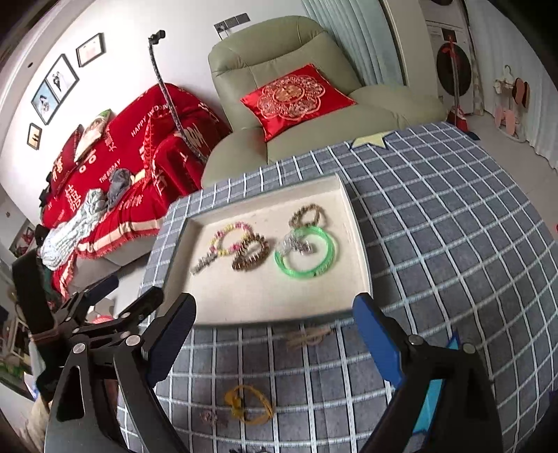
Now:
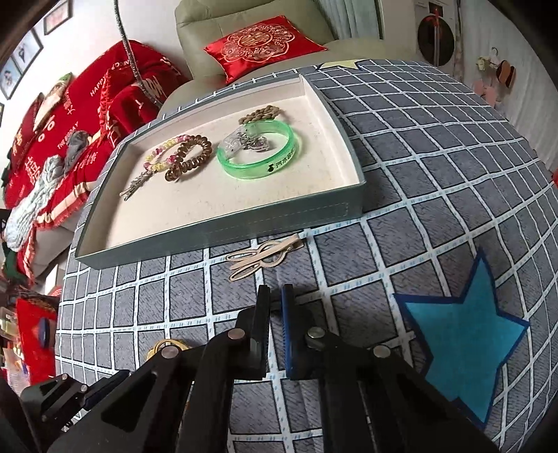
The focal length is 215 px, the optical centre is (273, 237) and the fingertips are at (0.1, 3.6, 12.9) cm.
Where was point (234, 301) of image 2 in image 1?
[289, 364]
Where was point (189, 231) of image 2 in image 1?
[261, 323]
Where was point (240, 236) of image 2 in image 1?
[293, 323]
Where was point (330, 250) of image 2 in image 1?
[349, 336]
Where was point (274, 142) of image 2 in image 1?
[316, 246]
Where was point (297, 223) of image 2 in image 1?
[331, 318]
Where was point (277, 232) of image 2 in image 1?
[317, 322]
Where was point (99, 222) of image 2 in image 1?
[172, 290]
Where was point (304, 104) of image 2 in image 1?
[339, 202]
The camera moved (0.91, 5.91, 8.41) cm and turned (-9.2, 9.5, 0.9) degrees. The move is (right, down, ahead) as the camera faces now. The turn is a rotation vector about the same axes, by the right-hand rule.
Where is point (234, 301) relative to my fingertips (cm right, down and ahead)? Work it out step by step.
Match in image 1: (289, 364)
Lens distortion: too large to triangulate
Depth by eye ≈ 13.6 cm
Right of the camera ≈ -2.5 cm
Down from the camera ≈ 4.2 cm
Offset = (right, down, depth) - fingertips = (-2.5, 4.2, 13.6) - (0.1, 3.6, 12.9) = (-2.6, 0.6, 0.7) cm
Between the fingers? maybe
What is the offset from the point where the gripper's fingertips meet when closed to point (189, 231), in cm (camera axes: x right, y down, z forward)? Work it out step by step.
Match in image 1: (261, 323)
Lens distortion: too large to triangulate
Depth by eye ≈ 13.6 cm
Right of the camera ≈ -5.6 cm
Down from the camera ≈ -0.4 cm
Offset = (right, down, depth) - fingertips = (-5.6, -0.4, 13.6) - (0.1, 3.6, 12.9) = (-5.7, -4.0, 0.7) cm
Between the fingers? no
